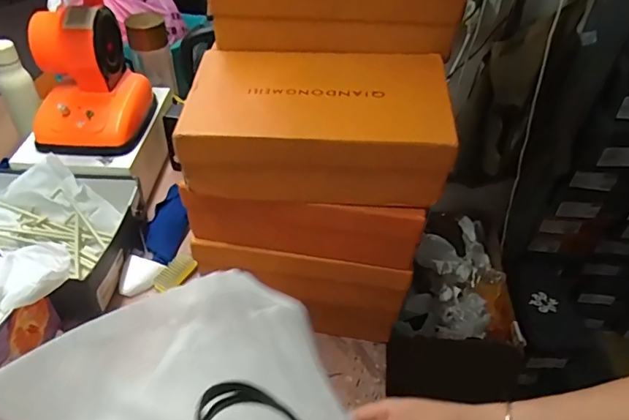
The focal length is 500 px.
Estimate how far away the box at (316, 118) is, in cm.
58.4
